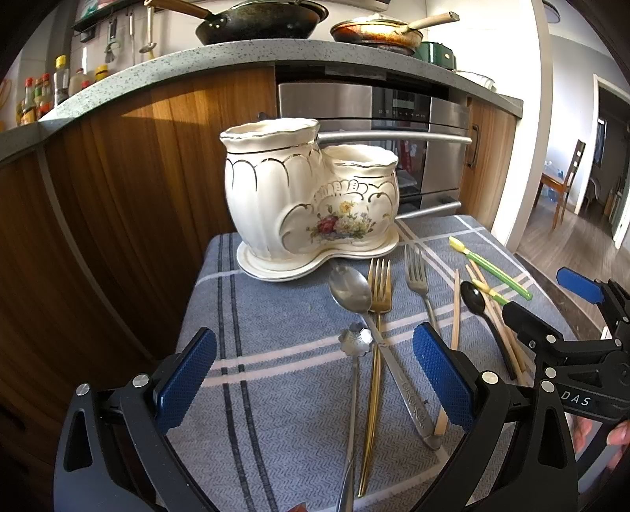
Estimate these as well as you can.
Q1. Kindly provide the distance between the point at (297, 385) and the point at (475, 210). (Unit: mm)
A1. Looks like 969mm.

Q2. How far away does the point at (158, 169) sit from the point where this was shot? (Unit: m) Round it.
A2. I'd say 0.34m.

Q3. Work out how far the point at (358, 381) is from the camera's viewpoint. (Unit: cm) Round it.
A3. Its depth is about 16cm.

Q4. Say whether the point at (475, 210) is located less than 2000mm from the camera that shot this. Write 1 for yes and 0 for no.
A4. 1

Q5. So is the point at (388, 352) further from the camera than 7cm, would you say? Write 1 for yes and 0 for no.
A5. 1

